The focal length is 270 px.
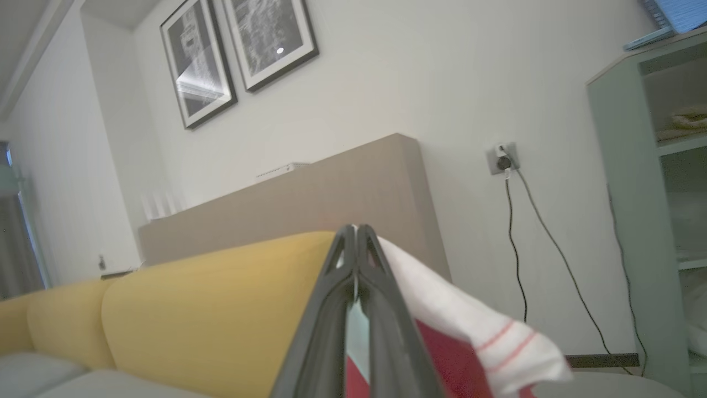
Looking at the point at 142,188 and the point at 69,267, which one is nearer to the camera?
the point at 142,188

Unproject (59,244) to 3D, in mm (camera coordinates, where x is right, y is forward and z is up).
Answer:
(-2250, 1949, -252)

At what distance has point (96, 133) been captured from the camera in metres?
1.46

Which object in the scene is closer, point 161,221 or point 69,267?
point 161,221

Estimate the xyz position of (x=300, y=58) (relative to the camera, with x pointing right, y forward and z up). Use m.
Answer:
(-0.227, 1.147, 0.654)

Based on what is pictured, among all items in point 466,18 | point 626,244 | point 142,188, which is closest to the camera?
point 626,244

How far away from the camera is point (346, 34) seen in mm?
1071

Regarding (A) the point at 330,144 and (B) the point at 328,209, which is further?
(A) the point at 330,144

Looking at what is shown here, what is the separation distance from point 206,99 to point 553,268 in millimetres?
1727

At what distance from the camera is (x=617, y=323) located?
80.6 centimetres

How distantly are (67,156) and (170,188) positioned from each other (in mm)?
781

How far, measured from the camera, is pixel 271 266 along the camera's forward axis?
2.128ft

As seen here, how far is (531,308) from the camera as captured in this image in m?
0.91

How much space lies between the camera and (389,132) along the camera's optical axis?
1051 mm

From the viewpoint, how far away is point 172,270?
908mm

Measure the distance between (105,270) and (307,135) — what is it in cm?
159.5

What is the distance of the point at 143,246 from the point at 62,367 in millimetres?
619

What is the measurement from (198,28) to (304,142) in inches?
34.78

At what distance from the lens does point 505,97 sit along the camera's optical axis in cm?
87.3

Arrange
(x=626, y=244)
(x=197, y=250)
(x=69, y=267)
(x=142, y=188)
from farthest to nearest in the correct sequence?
(x=69, y=267), (x=142, y=188), (x=197, y=250), (x=626, y=244)

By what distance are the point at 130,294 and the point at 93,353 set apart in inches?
18.38

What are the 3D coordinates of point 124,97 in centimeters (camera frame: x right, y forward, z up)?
(-135.2, 153.4, 67.4)

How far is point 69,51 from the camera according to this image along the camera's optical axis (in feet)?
4.90
